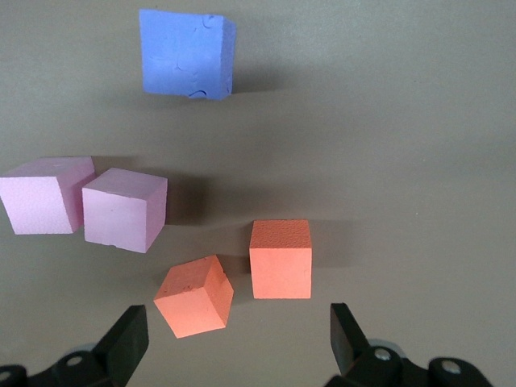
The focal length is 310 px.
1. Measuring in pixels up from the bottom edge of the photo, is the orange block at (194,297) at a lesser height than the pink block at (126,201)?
Yes.
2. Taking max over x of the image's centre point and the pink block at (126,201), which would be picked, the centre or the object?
The centre.
